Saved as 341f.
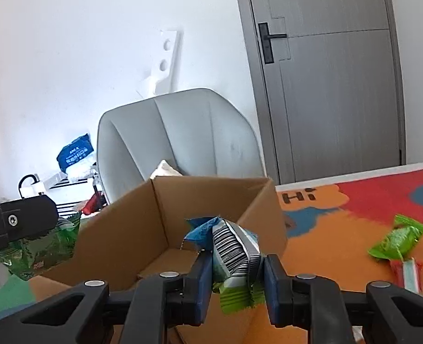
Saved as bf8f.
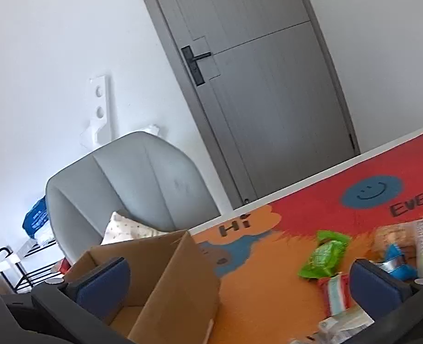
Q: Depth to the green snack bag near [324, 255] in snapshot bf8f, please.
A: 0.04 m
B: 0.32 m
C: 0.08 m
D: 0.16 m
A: B
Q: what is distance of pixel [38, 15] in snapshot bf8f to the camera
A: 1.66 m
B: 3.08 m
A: A
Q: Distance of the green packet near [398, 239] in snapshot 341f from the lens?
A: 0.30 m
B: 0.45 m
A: A
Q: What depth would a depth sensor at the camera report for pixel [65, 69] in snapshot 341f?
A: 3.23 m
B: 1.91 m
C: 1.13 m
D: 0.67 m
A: B
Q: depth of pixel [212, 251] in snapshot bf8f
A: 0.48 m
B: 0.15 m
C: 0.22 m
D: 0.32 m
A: A
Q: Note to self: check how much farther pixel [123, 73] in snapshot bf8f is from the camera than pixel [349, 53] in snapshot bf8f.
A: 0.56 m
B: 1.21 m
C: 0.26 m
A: C
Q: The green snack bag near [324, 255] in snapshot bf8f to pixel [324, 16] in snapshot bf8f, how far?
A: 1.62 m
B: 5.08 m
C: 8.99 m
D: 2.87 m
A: A
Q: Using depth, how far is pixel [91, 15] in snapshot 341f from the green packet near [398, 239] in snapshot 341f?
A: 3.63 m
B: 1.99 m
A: B
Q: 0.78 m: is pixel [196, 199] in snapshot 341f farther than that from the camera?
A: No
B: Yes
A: A
